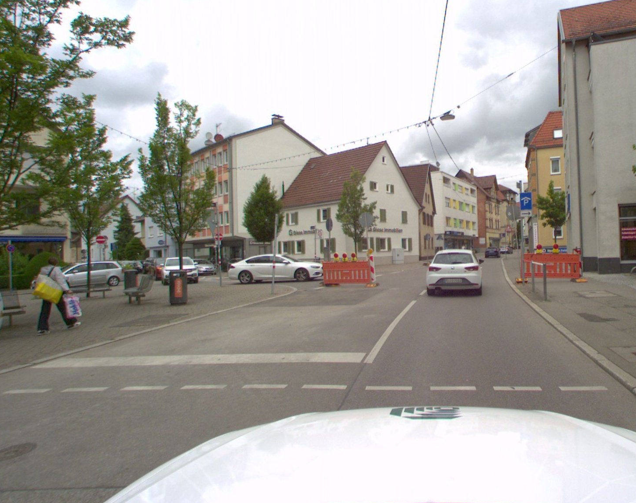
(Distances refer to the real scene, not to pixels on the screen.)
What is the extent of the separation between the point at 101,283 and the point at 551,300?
1704cm

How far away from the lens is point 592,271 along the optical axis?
17877 mm

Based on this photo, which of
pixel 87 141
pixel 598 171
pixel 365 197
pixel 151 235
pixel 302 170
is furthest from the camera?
pixel 151 235

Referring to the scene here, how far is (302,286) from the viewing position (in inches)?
771

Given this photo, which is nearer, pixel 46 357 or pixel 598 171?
pixel 46 357

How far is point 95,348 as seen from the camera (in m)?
8.25

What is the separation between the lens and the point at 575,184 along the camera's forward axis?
60.2ft

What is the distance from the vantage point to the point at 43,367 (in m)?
7.03

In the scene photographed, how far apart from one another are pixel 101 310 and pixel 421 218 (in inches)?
1425

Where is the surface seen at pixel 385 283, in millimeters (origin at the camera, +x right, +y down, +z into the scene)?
(2937, 1347, 17759)

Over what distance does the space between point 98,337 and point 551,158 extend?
131ft

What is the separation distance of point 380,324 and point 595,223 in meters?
15.6

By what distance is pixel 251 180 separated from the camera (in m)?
41.0

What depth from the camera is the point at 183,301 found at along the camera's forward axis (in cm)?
1419

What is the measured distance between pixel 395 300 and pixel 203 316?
16.3 ft

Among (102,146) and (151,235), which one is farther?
(151,235)

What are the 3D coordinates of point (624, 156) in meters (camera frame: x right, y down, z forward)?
(13.21, -4.10, 15.83)

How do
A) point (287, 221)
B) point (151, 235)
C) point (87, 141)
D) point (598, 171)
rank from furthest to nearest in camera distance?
point (151, 235), point (287, 221), point (598, 171), point (87, 141)

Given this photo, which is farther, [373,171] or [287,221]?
[287,221]

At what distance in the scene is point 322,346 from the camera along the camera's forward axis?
264 inches

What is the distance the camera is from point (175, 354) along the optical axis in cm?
704

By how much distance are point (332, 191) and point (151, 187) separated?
2196cm

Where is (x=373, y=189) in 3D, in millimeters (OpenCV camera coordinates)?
(4939, -5216, 36193)
